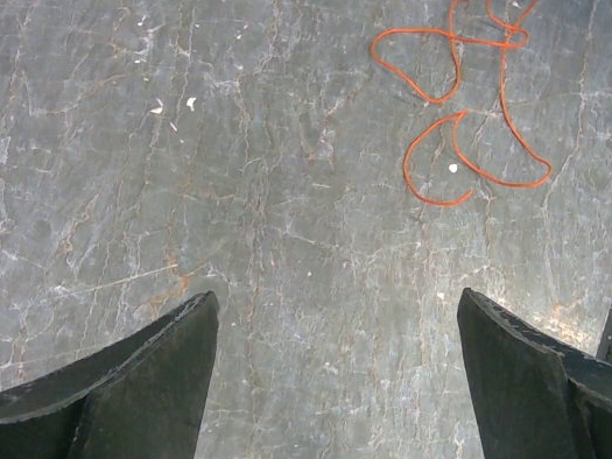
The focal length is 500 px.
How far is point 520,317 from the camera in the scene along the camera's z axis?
357mm

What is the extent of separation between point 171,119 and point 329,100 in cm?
11.8

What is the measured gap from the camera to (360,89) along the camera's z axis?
0.39m

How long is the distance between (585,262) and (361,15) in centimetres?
26.2

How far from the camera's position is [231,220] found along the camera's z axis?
0.37 meters

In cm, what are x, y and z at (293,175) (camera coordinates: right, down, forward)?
(-0.9, -4.0, 37.5)

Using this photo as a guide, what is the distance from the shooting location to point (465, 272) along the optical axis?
0.36m

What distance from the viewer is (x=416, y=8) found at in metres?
0.41

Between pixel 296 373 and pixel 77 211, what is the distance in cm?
19.1

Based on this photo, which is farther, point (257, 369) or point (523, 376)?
point (257, 369)

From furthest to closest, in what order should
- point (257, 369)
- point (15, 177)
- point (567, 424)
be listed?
point (15, 177), point (257, 369), point (567, 424)

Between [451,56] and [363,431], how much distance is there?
29.5cm

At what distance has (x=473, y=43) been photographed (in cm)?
40.2

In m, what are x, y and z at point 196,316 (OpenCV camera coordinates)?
(-0.027, 0.022, 0.128)

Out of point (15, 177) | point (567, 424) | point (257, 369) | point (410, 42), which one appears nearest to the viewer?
point (567, 424)

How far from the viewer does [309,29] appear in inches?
15.73

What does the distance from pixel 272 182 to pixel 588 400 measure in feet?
1.04

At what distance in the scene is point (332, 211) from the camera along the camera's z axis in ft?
1.21

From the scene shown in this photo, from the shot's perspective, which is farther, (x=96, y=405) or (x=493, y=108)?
(x=493, y=108)

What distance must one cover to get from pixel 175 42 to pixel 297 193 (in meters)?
0.15

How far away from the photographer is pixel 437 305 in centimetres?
35.8

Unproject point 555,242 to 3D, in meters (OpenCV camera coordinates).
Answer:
(0.191, 0.010, 0.369)

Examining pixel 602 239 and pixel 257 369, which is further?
pixel 602 239
